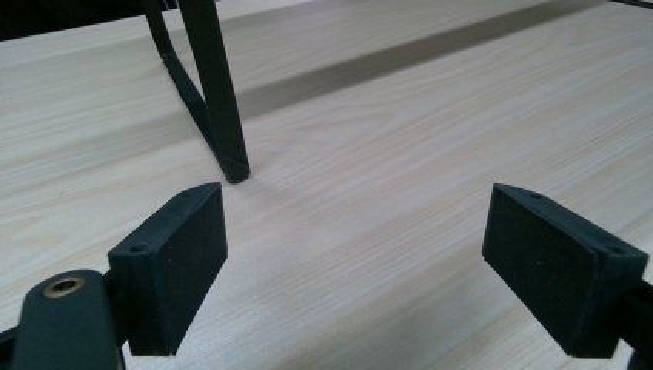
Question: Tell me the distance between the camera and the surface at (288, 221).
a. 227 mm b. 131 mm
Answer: b.

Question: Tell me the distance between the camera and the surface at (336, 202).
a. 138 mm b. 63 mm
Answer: a.

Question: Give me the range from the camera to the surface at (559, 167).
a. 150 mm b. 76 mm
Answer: a.

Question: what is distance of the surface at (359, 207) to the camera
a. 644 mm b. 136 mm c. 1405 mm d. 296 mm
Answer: b.

